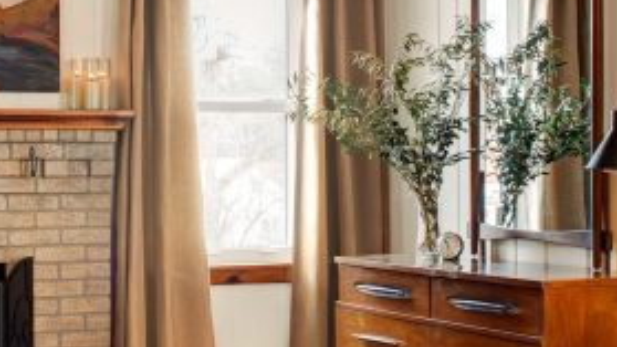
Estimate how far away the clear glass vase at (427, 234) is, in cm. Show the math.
Edge pixels: (429, 210), (428, 266)
Actual size ≈ 20.1 cm
Size in the image = √((429 - 428)² + (266 - 210)²) = 56 px
Focal length ≈ 1430 px
Depth = focal length × actual size / size in the image = 1430 × 20.1 / 56 = 513.3 cm
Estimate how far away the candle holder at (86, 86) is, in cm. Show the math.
Edge pixels: (87, 57), (87, 110)
Actual size ≈ 21.5 cm
Size in the image = 110 - 57 = 53 px
Depth = focal length × actual size / size in the image = 1430 × 21.5 / 53 = 580.1 cm
